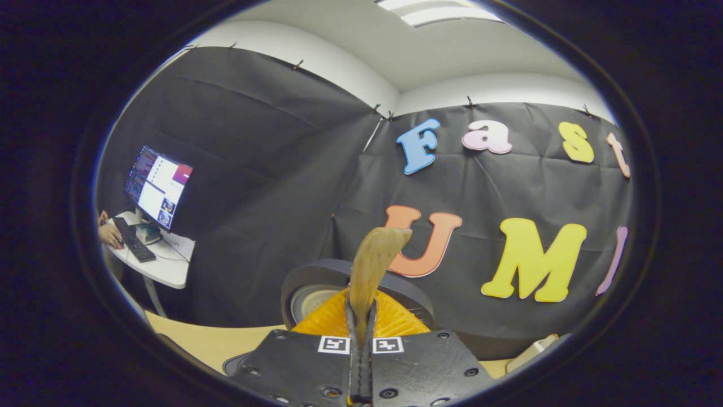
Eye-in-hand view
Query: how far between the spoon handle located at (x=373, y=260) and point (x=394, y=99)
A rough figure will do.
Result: 241 centimeters
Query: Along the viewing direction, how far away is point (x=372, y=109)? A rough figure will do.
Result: 115 centimeters
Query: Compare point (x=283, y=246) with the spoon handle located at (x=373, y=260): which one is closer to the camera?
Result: The spoon handle located at (x=373, y=260)
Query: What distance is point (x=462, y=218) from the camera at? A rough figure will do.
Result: 60 centimeters
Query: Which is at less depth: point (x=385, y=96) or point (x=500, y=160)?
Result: Point (x=500, y=160)
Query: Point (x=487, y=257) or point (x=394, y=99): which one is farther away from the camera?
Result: Point (x=394, y=99)
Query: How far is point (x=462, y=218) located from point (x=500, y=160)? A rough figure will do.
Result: 33 centimeters
